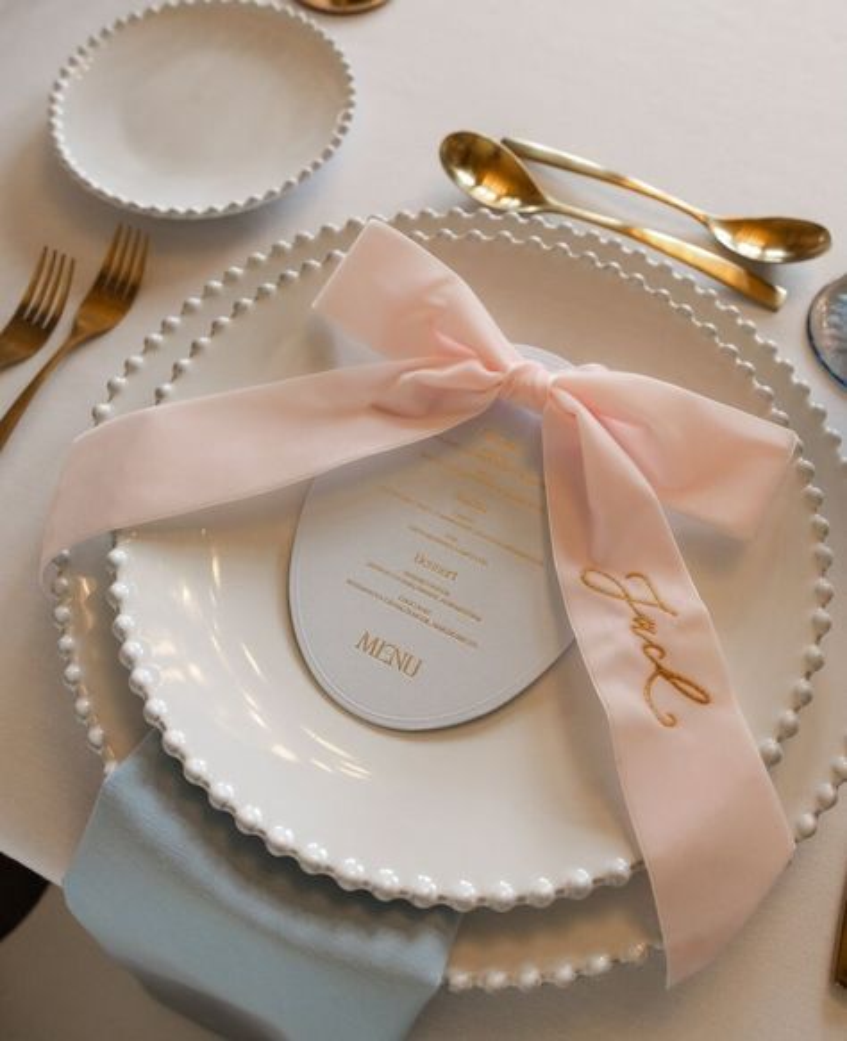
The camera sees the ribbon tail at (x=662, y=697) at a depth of 19.7 inches.
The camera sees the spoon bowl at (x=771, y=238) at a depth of 25.5 inches.
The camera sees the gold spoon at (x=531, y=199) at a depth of 25.8 inches.
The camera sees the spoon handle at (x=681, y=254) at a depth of 25.3 inches.
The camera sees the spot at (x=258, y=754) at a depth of 19.8 inches.
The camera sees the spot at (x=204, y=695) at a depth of 20.1 inches.
